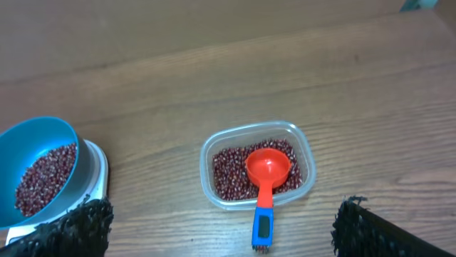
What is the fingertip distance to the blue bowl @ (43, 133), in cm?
I'd put it at 43.4 cm.

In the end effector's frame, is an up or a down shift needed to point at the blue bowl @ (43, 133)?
In the gripper's frame, pointing straight at the blue bowl @ (43, 133) requires the gripper to move down.

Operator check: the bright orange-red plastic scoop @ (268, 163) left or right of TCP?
Hmm, right.

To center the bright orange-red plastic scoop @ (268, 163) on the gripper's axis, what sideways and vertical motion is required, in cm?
You'd move 6.5 cm to the right and 13.4 cm down.

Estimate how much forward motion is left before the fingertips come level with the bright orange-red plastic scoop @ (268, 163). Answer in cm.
That'd be 23.9 cm.

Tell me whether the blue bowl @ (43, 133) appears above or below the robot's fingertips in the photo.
The blue bowl @ (43, 133) appears above the robot's fingertips in the photo.

